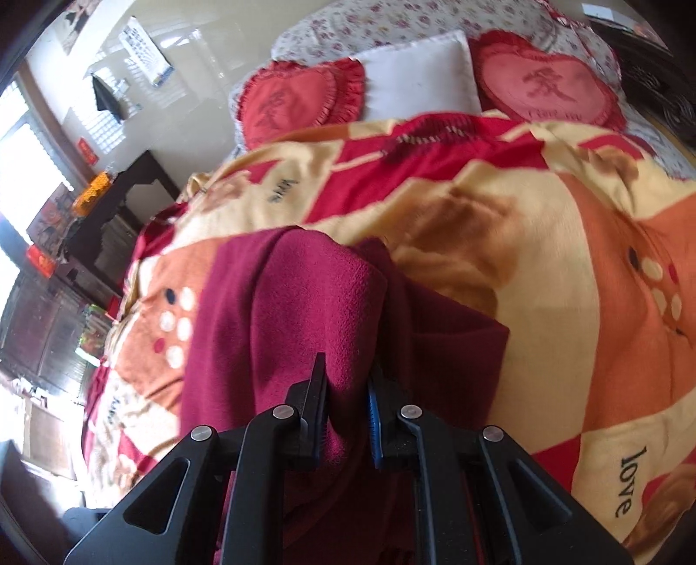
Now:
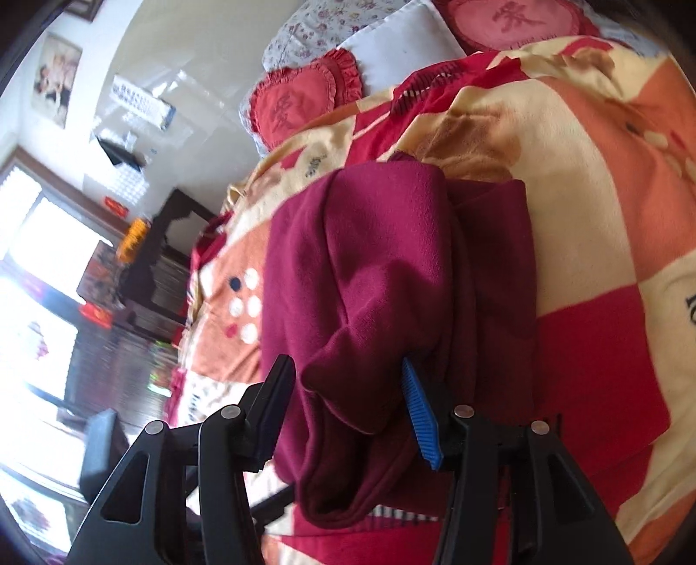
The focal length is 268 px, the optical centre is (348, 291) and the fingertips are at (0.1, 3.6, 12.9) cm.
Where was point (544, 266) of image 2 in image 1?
[496, 415]
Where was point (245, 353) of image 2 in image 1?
[168, 377]
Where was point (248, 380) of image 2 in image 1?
[168, 408]
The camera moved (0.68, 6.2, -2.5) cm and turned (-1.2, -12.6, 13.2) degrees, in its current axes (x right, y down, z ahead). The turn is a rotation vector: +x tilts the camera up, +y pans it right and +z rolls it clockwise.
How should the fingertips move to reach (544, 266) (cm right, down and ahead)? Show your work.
Match in image 1: (496, 415)
Lens distortion: too large to triangulate
Depth by eye ≈ 13.2 cm
Right of the camera ≈ 12.0 cm
Down from the camera ≈ -1.6 cm
From the fingertips = (right, down, depth) - fingertips = (12.0, -1.6, 13.2) - (0.1, 3.6, 12.9) = (11.9, -5.2, 0.3) cm
Is that point where the fingertips would close? no
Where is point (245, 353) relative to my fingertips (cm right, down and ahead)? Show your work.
Match in image 1: (168, 377)
Lens distortion: too large to triangulate
Depth by eye ≈ 34.8 cm
Right of the camera ≈ -14.4 cm
Down from the camera ≈ 8.5 cm
From the fingertips = (right, down, depth) - fingertips = (-14.4, 8.5, 34.8) - (0.1, 3.6, 12.9) = (-14.5, 4.9, 21.9) cm
Is that point where the fingertips would close? no
